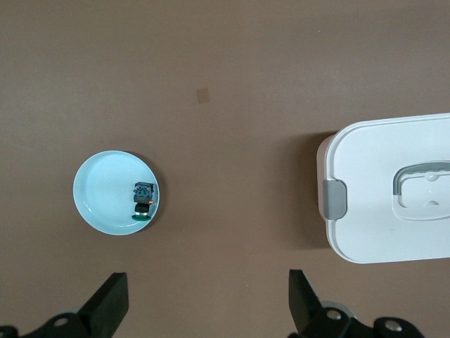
**Question:** For a 42 cm opening, is the blue plate at (105, 179) narrow enough?
**Answer:** yep

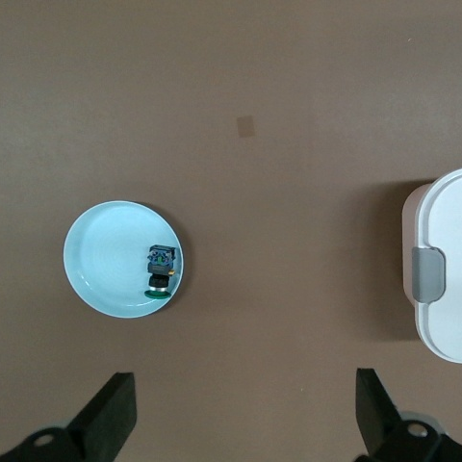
**Question:** For a 13 cm opening, is the light blue plate at (109, 241) narrow enough?
**Answer:** nope

